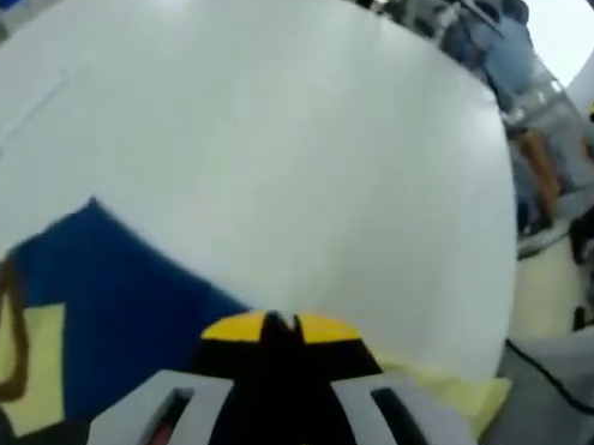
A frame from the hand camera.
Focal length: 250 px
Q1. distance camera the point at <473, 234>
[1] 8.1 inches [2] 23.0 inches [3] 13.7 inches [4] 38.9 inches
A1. 1

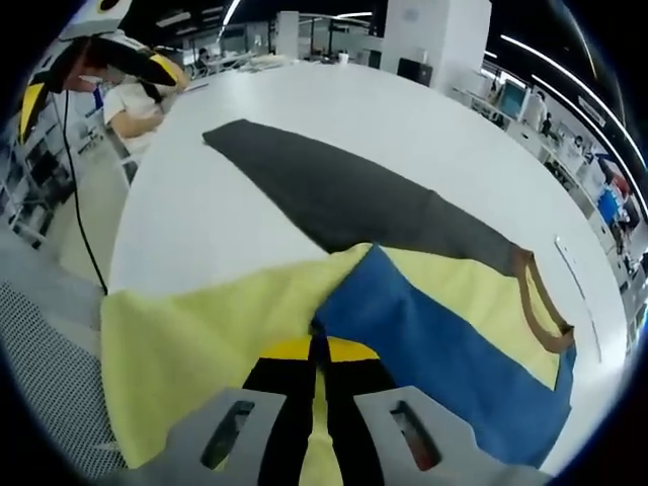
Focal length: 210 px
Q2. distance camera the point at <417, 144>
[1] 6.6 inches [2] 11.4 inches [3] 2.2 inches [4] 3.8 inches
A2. 2

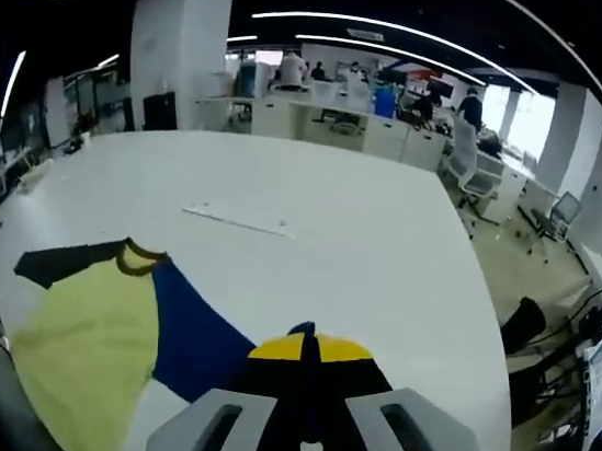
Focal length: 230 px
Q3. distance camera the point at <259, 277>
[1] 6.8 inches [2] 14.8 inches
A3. 2

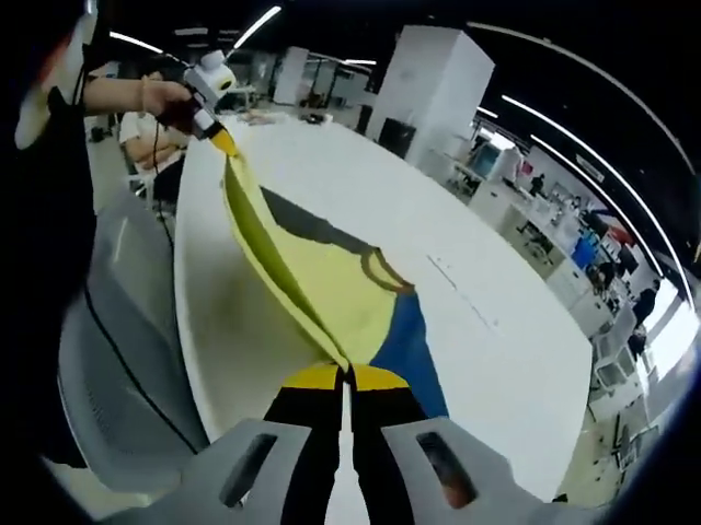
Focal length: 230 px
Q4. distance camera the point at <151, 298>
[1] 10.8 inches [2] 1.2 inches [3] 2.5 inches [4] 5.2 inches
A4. 1

